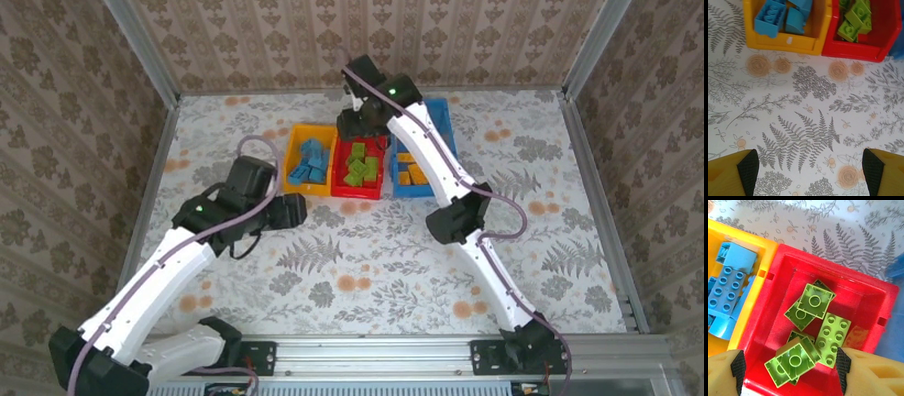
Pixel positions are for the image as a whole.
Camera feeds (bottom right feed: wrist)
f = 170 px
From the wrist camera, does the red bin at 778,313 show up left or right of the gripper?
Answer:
left
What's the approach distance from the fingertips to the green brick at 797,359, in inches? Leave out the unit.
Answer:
2.7
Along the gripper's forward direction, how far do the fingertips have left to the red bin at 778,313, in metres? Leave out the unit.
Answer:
0.137
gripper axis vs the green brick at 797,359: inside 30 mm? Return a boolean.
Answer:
false
